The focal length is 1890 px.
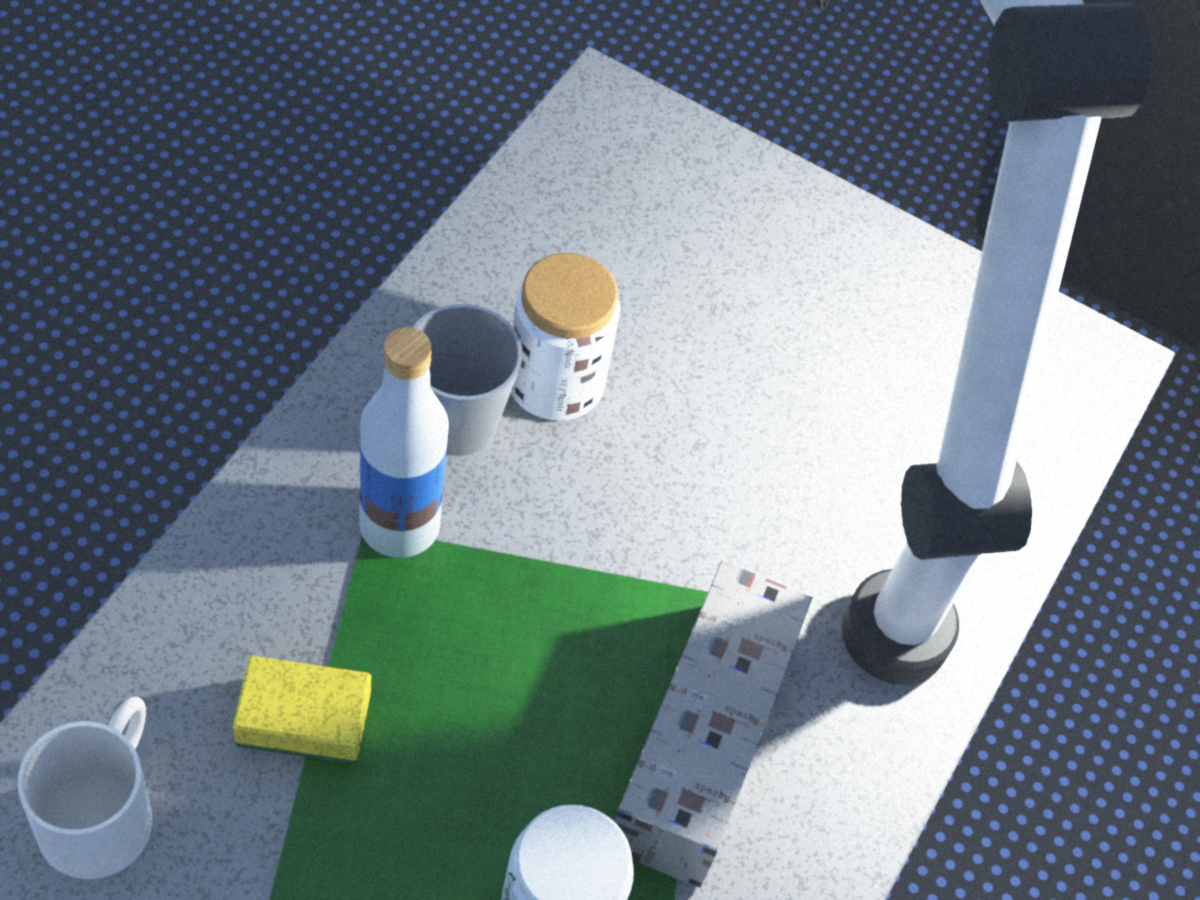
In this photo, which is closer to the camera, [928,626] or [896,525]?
[928,626]

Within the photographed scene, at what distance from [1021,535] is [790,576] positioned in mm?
241

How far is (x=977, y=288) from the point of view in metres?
1.142

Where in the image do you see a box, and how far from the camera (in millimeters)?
[711,723], 1280 millimeters

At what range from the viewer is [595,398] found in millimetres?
1478

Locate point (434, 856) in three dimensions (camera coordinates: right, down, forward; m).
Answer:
(-0.113, 0.276, 1.284)

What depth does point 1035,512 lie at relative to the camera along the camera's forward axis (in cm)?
149.0

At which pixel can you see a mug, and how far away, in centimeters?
(88, 793), 127.8 centimeters

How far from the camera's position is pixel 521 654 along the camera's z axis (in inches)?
53.98

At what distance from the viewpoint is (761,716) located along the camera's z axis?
4.221ft

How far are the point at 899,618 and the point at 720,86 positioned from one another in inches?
58.85

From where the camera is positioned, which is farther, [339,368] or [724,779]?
[339,368]

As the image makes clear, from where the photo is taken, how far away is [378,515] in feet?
4.450

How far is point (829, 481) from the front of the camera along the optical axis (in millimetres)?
1483

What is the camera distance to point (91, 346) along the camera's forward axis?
2.348 m

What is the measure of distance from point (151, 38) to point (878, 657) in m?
1.668

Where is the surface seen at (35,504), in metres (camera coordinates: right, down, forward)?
(-0.665, 0.064, 2.223)

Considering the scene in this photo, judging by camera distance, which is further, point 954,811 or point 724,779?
point 954,811

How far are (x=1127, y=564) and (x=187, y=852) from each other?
1.435 metres
